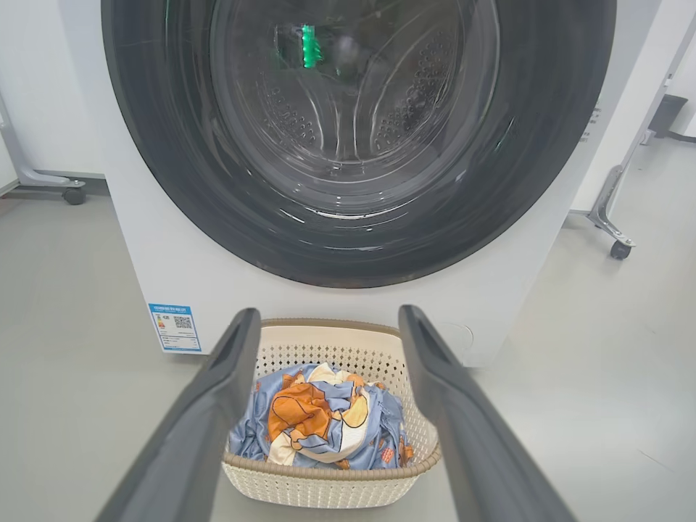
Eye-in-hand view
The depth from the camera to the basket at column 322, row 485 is 33 cm.
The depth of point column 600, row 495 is 46 cm.
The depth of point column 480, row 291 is 48 cm.
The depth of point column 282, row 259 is 40 cm.
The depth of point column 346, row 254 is 40 cm.
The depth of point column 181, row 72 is 30 cm.
